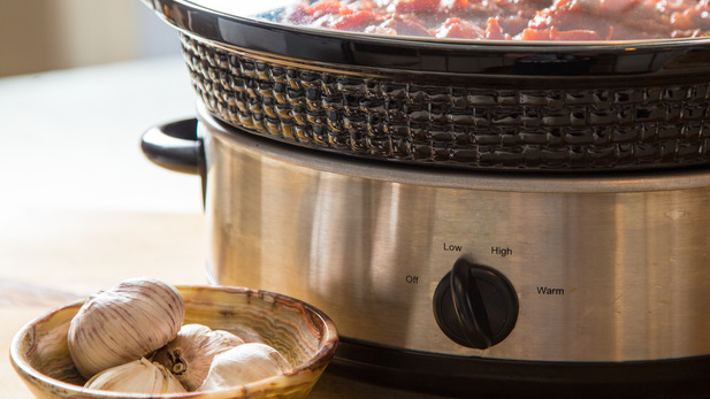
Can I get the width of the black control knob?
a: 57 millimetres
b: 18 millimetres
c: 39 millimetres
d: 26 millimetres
c
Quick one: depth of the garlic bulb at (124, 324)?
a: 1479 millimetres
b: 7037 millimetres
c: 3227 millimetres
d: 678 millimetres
d
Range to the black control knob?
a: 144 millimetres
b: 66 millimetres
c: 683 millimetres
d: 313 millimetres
c
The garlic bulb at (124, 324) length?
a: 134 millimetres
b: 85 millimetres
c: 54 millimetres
c
